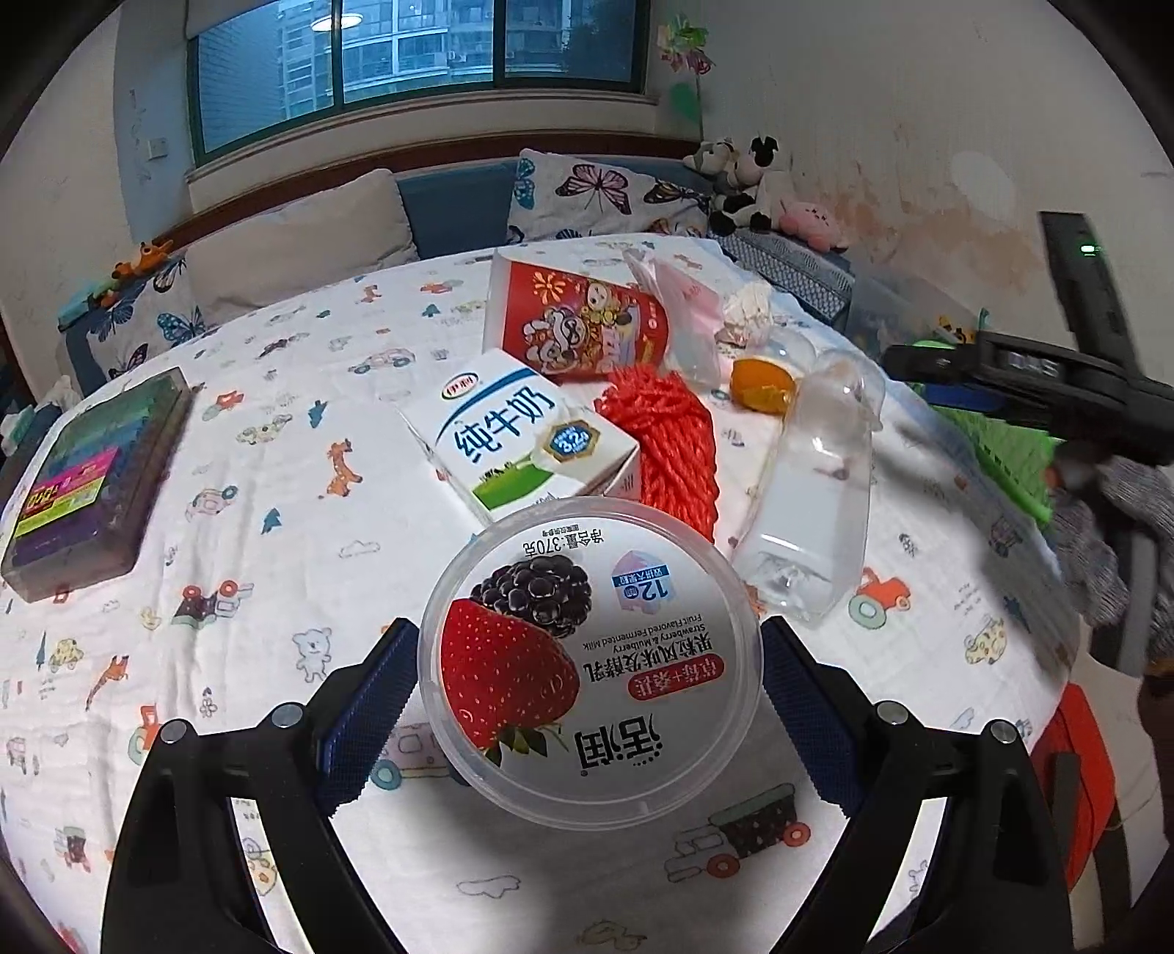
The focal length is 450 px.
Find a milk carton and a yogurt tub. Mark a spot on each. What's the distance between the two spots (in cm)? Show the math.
Milk carton: pixel (503, 432), depth ≈ 19.1 cm
Yogurt tub: pixel (588, 700), depth ≈ 9.8 cm
Offset across the image ≈ 8.4 cm
Depth offset = 19.1 - 9.8 = 9.3 cm
Distance = √(offset across the image² + depth offset²) = √(8.4² + 9.3²) = 12.5 cm
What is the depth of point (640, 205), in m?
1.056
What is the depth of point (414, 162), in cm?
106.6
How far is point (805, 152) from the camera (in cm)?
96.6
